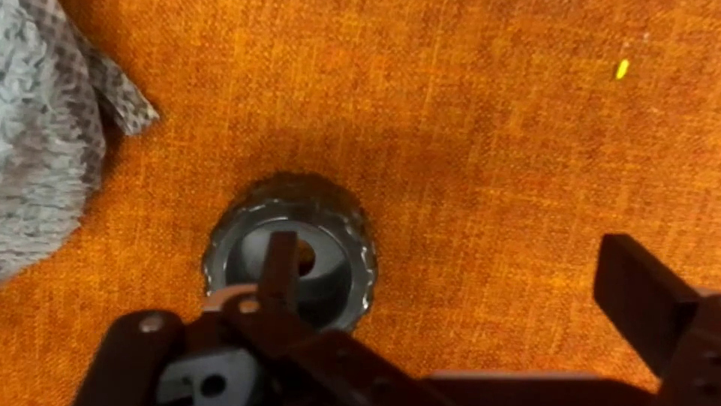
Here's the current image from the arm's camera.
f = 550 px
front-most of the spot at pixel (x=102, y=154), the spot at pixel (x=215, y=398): The spot at pixel (x=215, y=398)
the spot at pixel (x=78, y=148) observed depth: 7 in
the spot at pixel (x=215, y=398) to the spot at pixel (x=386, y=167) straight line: 4 in
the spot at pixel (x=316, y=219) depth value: 7 in
